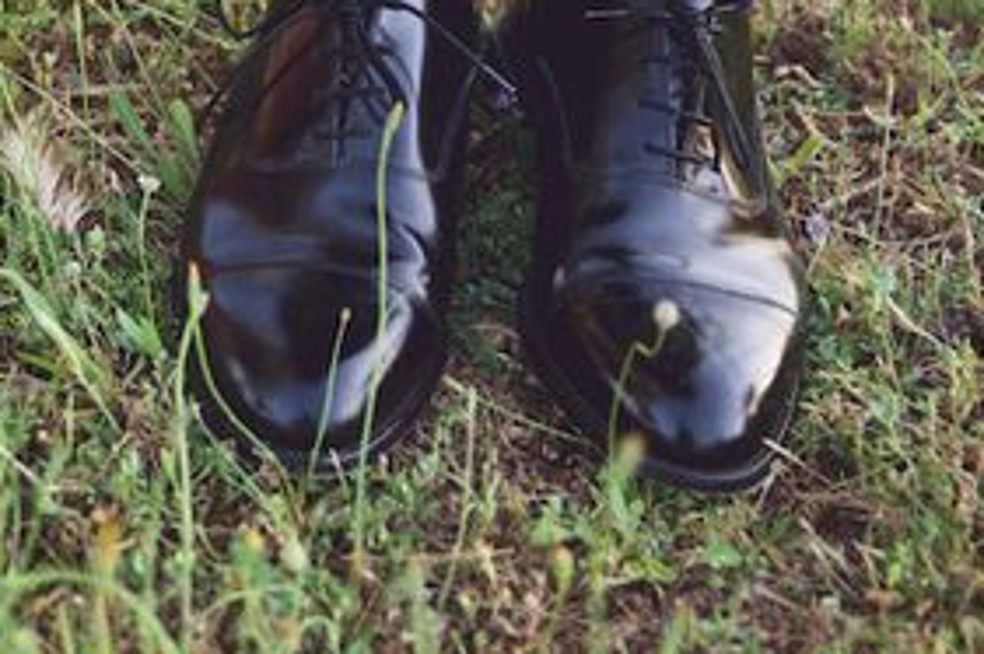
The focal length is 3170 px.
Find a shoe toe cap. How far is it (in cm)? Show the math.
Position in the image: (316, 361)
Edge pixels: (197, 347), (435, 375)
Apparent size = √((435 − 197)² + (375 − 347)²) = 240 px
Actual size ≈ 8.7 cm
Distance from the camera = focal length × actual size ÷ apparent size = 3170 × 8.7 ÷ 240 = 114.9 cm
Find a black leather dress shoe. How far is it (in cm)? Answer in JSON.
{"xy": [656, 222], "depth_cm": 117.7}
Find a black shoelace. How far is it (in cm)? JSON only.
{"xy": [344, 36], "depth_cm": 121.6}
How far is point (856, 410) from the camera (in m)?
1.175
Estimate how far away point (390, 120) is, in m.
1.193
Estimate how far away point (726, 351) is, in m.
1.140
